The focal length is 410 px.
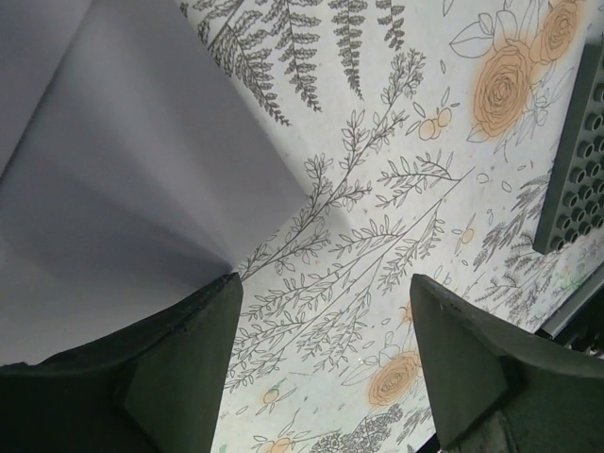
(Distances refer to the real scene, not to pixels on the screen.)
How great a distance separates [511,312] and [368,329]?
144 mm

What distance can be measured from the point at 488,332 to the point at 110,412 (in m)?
0.074

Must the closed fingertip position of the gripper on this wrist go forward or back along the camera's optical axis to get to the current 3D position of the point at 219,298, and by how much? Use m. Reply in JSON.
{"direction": "back", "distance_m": 0.024}

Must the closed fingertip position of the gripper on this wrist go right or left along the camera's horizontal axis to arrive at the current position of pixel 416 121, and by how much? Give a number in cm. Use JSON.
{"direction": "right", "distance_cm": 4.0}

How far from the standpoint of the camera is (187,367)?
0.098 meters

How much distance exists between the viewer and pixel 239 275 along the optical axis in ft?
0.492

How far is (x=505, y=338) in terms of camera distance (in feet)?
0.273

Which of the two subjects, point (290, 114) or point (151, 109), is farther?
point (290, 114)

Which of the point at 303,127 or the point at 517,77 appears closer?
the point at 303,127

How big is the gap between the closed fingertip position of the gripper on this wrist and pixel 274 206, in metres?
0.032

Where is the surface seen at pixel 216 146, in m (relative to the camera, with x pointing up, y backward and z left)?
(0.025, -0.129, 0.026)

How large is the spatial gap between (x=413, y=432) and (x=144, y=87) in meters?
0.289

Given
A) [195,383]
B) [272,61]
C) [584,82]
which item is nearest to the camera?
[195,383]

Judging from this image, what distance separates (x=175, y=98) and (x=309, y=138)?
0.154ft

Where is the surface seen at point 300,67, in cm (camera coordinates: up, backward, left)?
(5.1, -13.1, 0.0)

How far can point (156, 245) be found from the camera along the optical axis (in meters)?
0.133

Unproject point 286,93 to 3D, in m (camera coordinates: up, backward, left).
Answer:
(0.043, -0.133, 0.005)

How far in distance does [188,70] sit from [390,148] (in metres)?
0.084

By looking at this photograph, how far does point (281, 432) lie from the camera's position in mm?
209

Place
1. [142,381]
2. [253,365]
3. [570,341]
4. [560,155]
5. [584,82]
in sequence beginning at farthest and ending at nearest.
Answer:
1. [570,341]
2. [560,155]
3. [584,82]
4. [253,365]
5. [142,381]

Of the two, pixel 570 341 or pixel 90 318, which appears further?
pixel 570 341

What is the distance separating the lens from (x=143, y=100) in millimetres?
114

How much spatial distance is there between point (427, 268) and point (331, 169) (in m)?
0.092

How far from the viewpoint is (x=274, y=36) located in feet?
0.404

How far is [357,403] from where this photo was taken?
235 mm

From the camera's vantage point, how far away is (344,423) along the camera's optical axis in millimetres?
237

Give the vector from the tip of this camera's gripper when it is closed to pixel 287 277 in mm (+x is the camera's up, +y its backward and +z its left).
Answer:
(-1, -18, 13)
